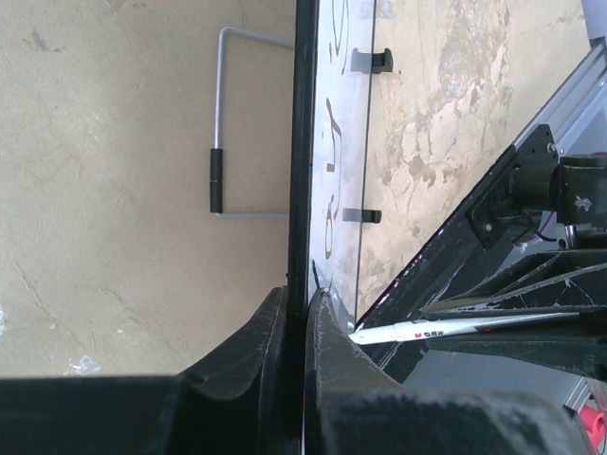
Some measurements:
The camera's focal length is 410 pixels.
[request] How far back from the lens is point (378,270)?
[reply] 457mm
[request] How far back from the lens is point (111,74)?
[reply] 299mm
[request] How far back from the lens is point (190,215)?
[reply] 342mm
